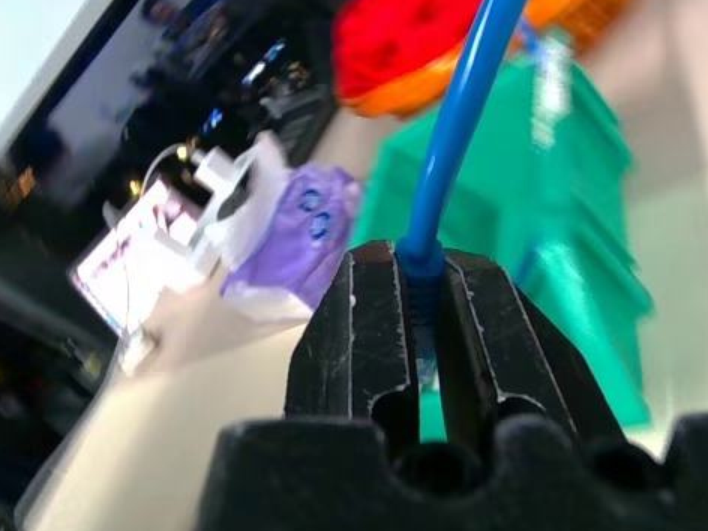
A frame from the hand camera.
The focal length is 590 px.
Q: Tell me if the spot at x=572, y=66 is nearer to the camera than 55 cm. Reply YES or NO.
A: YES
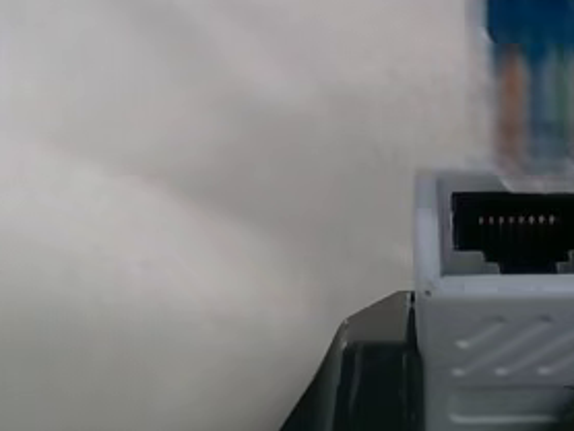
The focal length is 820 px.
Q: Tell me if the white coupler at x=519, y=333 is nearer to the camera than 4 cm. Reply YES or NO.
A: NO
